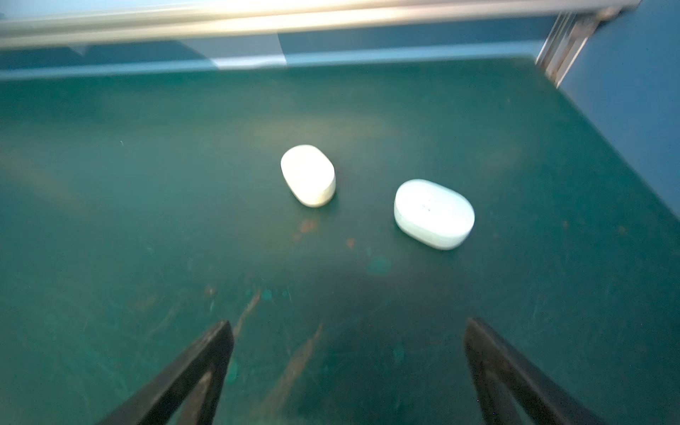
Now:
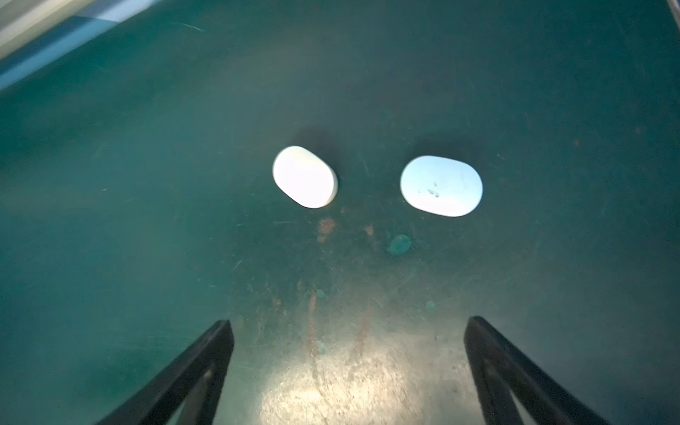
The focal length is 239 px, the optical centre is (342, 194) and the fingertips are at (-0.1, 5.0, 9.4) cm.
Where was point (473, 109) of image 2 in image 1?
[470, 176]
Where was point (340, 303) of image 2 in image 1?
[285, 314]
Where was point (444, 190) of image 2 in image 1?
[437, 208]
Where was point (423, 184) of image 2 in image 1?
[418, 199]
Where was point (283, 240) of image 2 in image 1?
[255, 228]
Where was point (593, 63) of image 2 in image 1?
[571, 173]
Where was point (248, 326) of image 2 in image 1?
[156, 308]
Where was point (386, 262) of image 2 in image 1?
[358, 281]
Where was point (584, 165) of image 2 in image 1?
[574, 244]
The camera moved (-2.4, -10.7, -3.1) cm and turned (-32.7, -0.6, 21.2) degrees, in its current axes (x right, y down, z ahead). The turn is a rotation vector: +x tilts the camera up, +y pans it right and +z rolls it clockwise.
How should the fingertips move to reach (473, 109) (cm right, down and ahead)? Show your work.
Match in image 1: (470, 176)
Lens distortion: small
Corrected for the turn = (470, 176) rotated by (32.7, 0.6, -21.2) degrees = (465, -53)
Disparity in y = -53 − 109 = -162 px
Pixels from centre = -53 − 194 = -247 px
Depth = (focal length × move down − pixels from centre × move ahead) ÷ disparity = (239 × (-10.7) − (-247) × (-3.1)) ÷ (-162) = (-2557.3 − 765.7) ÷ (-162) = -3323 ÷ (-162) = 20.5 cm
Right of the camera ≈ 11.2 cm
Down from the camera ≈ -6.8 cm
Offset = (right, down, depth) − fingertips = (11.2, -6.8, 20.5) − (-0.1, 5.0, 9.4) = (11.3, -11.8, 11.1) cm
Would closing now pinch that exact spot? no
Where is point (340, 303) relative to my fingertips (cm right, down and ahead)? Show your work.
Match in image 1: (285, 314)
Lens distortion: small
Corrected for the turn = (285, 314) rotated by (32.7, 0.6, -21.2) degrees = (312, 182)
Disparity in y = 182 − 303 = -121 px
Pixels from centre = 182 − 194 = -12 px
Depth = (focal length × move down − pixels from centre × move ahead) ÷ disparity = (239 × (-10.7) − (-12) × (-3.1)) ÷ (-121) = (-2557.3 − 37.2) ÷ (-121) = -2594.5 ÷ (-121) = 21.4 cm
Right of the camera ≈ -0.2 cm
Down from the camera ≈ 9.2 cm
Offset = (right, down, depth) − fingertips = (-0.2, 9.2, 21.4) − (-0.1, 5.0, 9.4) = (-0.1, 4.2, 12.0) cm
Would closing now pinch that exact spot? no
